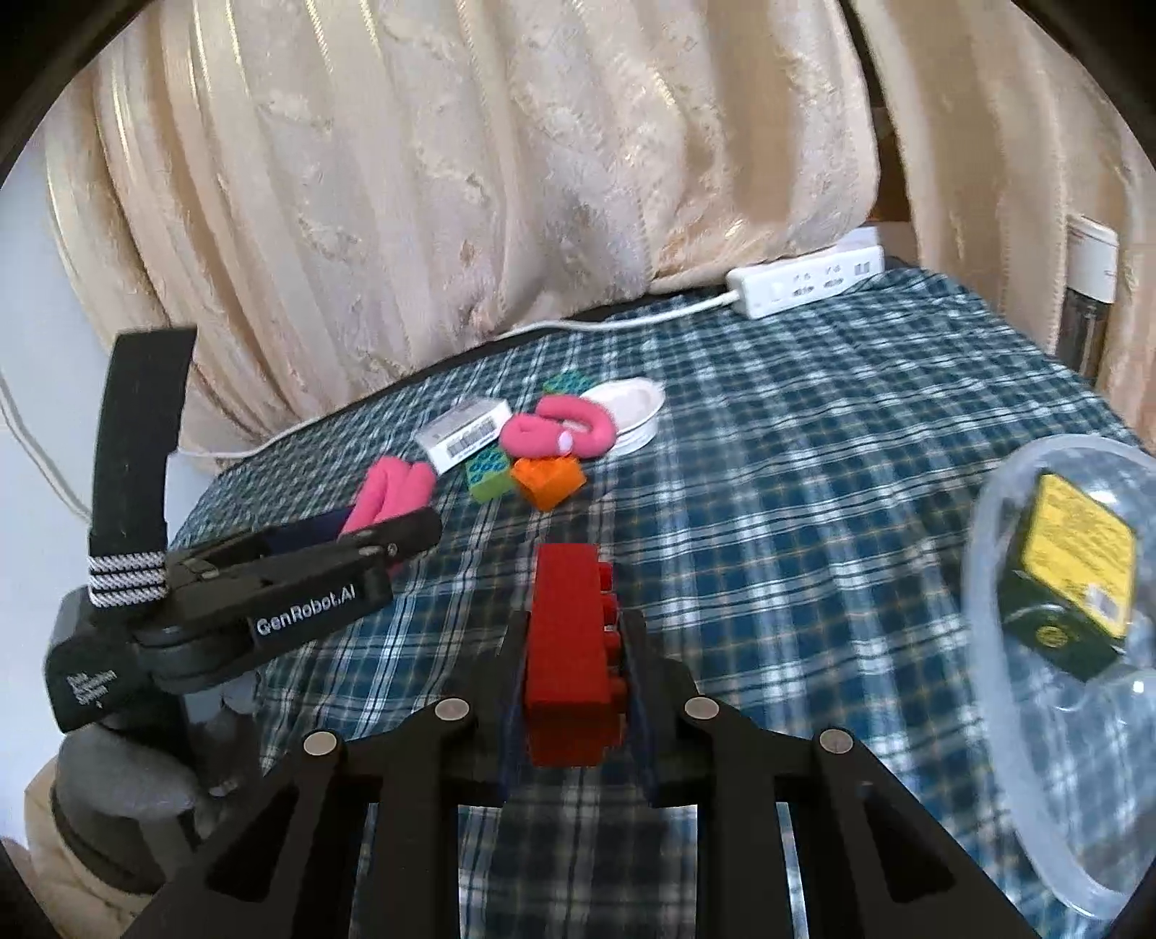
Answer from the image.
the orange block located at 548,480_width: 3.7 cm
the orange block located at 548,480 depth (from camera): 25.0 cm
